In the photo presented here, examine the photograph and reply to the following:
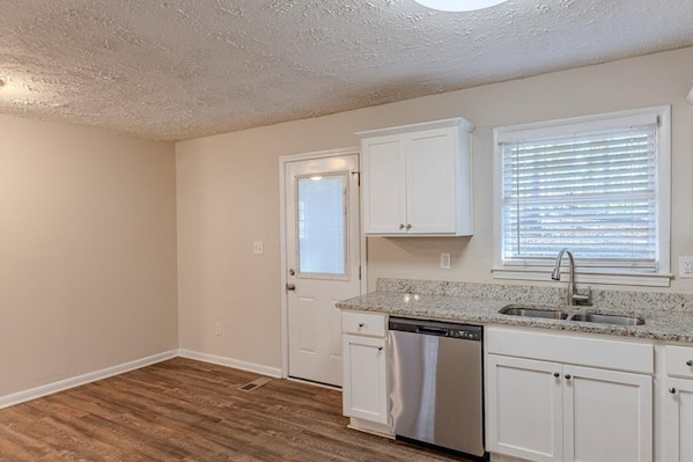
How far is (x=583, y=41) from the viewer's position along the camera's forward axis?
2.33m

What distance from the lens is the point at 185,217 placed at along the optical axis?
479 cm

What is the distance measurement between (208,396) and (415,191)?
2377 mm

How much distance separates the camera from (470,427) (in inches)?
99.4

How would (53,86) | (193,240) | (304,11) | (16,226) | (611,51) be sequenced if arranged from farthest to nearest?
1. (193,240)
2. (16,226)
3. (53,86)
4. (611,51)
5. (304,11)

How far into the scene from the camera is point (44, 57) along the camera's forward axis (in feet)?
8.04

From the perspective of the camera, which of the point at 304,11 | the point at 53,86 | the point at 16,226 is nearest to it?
the point at 304,11

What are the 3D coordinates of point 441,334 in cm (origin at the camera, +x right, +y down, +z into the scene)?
(57, 61, 260)

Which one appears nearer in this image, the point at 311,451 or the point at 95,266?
the point at 311,451

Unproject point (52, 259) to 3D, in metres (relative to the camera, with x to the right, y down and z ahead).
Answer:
(-2.52, 0.25, 3.82)

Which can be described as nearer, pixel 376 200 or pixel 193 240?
pixel 376 200

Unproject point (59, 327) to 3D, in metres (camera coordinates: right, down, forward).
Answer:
(-2.49, 0.83, 3.85)

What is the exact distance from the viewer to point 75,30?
215 cm

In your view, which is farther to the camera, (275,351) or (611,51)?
(275,351)

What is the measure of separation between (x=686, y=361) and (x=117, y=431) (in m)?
3.41

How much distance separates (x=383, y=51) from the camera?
2.43m

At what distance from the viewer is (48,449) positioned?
282cm

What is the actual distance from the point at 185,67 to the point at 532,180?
2290 mm

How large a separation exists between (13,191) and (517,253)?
3.90 metres

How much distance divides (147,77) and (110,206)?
1.92 meters

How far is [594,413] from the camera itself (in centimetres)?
219

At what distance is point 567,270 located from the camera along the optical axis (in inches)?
109

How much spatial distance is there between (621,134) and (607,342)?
128 cm
